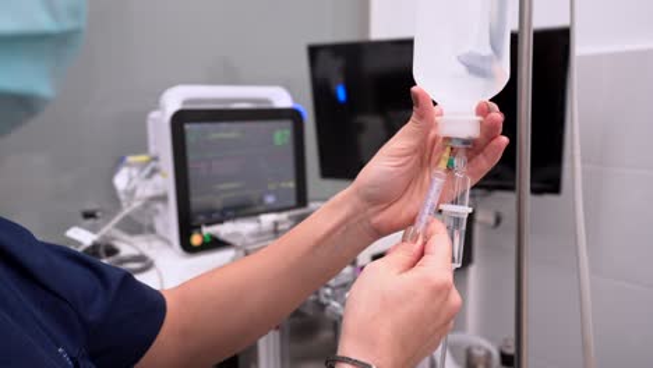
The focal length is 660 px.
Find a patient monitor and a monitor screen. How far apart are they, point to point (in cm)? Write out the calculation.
Patient monitor: pixel (225, 158), depth ≈ 132.4 cm
Monitor screen: pixel (387, 106), depth ≈ 138.0 cm
Offset in the image plane ≈ 34.6 cm
Depth offset = 138.0 - 132.4 = 5.6 cm
Straight-line distance = √(offset in the image plane² + depth offset²) = √(34.6² + 5.6²) = 35.1 cm
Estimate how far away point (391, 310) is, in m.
0.743
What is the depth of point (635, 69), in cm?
117.6
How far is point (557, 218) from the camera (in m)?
1.318
